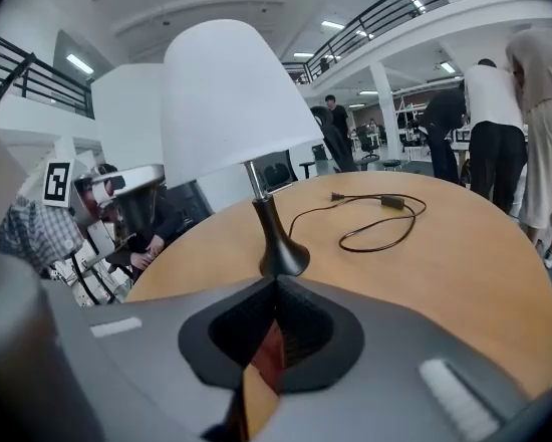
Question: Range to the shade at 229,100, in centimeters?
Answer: 9 centimeters

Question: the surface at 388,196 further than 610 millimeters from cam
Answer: nope

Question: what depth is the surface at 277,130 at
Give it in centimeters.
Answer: 10 centimeters

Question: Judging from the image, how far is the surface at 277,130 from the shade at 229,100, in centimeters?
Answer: 4 centimeters

